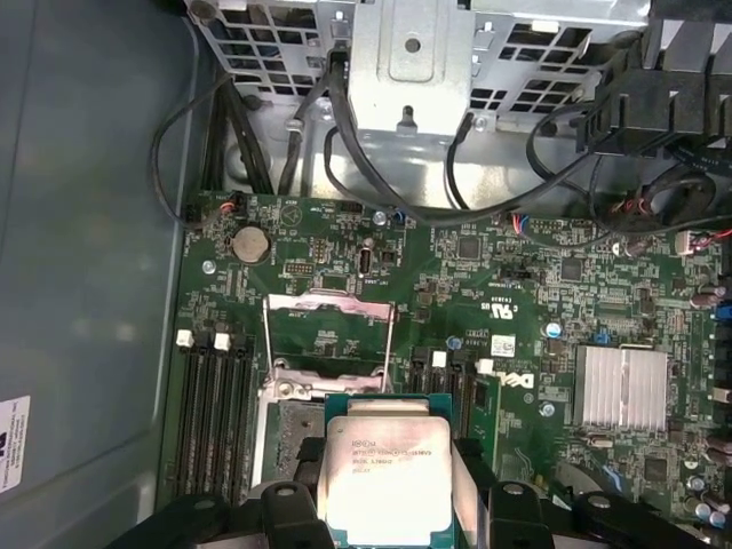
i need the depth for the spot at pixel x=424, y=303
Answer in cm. About 25.3 cm.
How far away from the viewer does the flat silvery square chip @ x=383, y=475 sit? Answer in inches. Roughly 6.1 in from the viewpoint.
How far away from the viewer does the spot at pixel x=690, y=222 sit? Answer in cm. 24.9 cm from the camera.
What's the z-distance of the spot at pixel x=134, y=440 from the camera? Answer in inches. 8.9 in.
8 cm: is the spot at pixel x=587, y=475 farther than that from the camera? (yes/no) yes
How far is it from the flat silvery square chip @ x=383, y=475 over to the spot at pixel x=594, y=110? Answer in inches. Best guess: 7.1 in.
